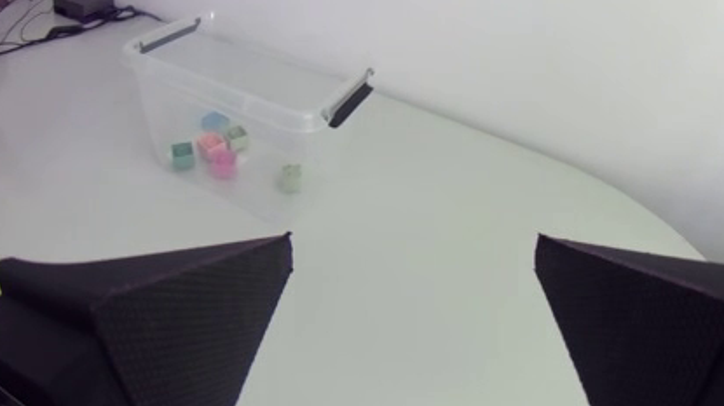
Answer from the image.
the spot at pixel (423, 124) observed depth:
70.5cm
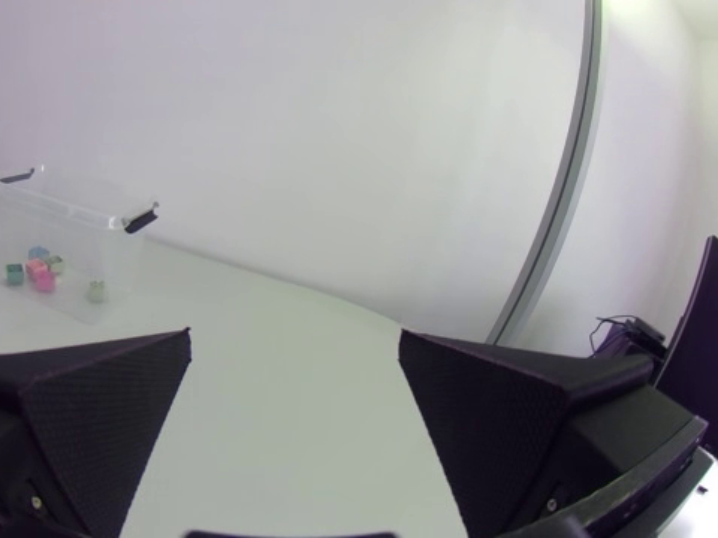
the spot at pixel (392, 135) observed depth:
76.1cm
